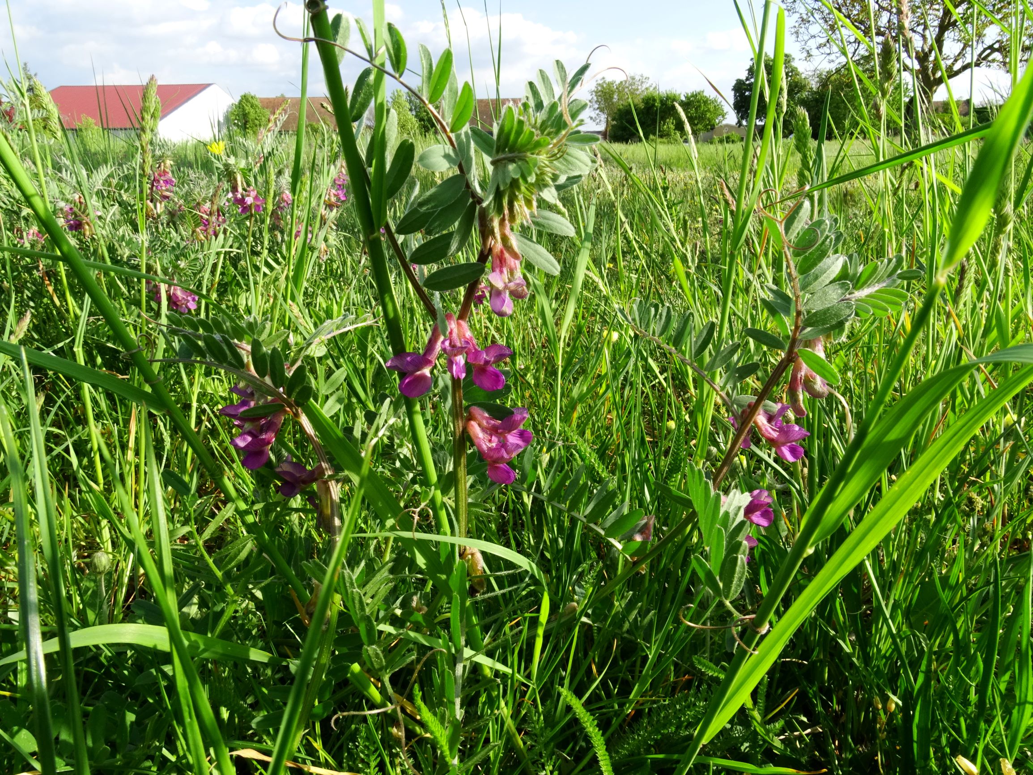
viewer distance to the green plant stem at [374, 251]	10.7 in
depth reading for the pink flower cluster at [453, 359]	10.9 in
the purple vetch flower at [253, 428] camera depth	11.0 in
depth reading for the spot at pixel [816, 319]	11.0 in
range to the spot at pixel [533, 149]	10.6 in
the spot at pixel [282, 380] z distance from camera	10.9 in
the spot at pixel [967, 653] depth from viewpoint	11.1 in
